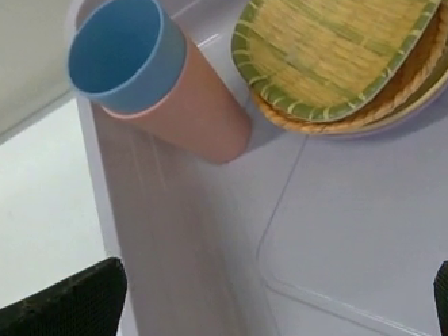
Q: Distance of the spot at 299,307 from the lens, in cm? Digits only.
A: 41.9
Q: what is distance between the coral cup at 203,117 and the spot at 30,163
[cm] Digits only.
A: 30.7
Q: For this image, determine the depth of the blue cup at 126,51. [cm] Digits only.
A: 44.1
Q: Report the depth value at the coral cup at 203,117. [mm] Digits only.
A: 438
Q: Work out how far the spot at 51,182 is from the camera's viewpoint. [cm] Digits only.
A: 62.9
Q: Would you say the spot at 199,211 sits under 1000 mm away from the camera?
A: Yes.
